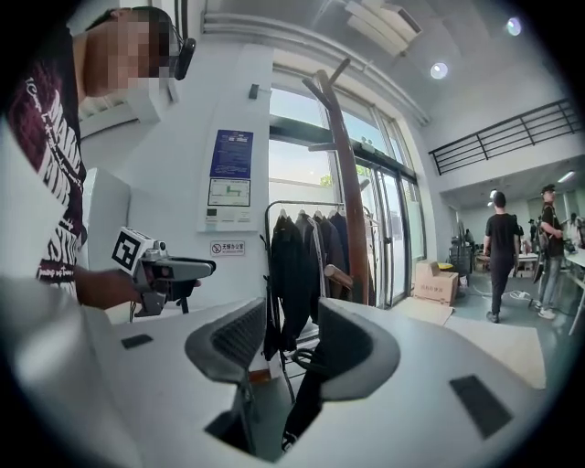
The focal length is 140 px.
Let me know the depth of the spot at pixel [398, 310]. The spot at pixel [398, 310] sits 170.4 centimeters from the camera.
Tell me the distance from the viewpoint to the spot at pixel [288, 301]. The photo places the spot at pixel [288, 301] at a depth of 78.0 centimeters.
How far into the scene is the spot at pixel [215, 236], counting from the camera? Measured from the camera, the spot at pixel [215, 236] is 87.4 centimeters away.
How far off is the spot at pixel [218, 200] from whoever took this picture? The spot at pixel [218, 200] appears at a camera distance of 87.9 centimeters.
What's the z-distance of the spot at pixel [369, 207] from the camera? From the viewpoint of this photo, the spot at pixel [369, 207] is 187.8 centimeters away.
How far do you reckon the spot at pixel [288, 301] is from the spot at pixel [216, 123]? The spot at pixel [288, 301] and the spot at pixel [216, 123] are 147.8 centimeters apart.
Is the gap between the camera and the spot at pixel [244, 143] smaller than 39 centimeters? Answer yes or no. no
